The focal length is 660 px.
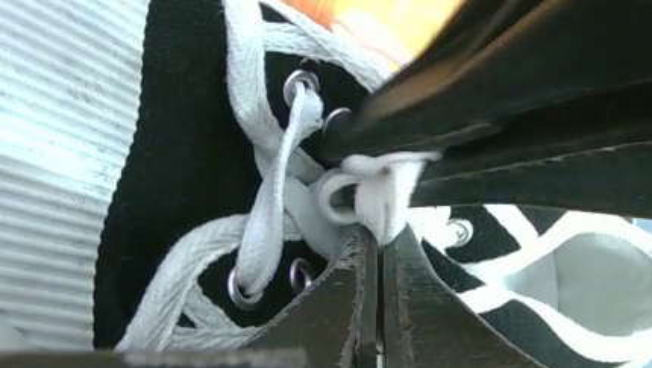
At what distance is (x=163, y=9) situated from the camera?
11.4 centimetres

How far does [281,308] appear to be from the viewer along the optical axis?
13.2cm

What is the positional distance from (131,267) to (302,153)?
44 millimetres

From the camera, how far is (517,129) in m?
0.108

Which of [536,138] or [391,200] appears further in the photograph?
[391,200]

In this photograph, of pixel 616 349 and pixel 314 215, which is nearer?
pixel 314 215

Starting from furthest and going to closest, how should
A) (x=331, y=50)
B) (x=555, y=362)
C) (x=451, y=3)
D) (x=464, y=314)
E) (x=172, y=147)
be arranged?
(x=451, y=3) > (x=555, y=362) > (x=331, y=50) > (x=172, y=147) > (x=464, y=314)

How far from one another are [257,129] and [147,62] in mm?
27

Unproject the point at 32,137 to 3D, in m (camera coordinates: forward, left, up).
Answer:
(0.095, 0.041, 0.007)

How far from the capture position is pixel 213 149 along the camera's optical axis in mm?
124

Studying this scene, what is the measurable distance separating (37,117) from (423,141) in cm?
6.0

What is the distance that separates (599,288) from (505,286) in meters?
0.074

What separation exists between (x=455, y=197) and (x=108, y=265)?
0.202ft

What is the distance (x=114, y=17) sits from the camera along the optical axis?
0.106 meters

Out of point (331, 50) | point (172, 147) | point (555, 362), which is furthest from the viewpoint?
point (555, 362)

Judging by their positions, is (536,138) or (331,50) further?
(331,50)

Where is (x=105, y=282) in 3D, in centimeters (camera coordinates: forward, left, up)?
(10.3, 3.3, -1.5)

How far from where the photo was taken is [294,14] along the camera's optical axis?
0.132 metres

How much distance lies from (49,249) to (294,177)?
0.054 m

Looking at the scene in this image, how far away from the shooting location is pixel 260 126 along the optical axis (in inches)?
5.12

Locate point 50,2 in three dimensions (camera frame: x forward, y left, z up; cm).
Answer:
(9.8, 4.0, 2.7)

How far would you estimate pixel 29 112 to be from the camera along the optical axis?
95 mm

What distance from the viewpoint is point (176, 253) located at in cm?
11.5
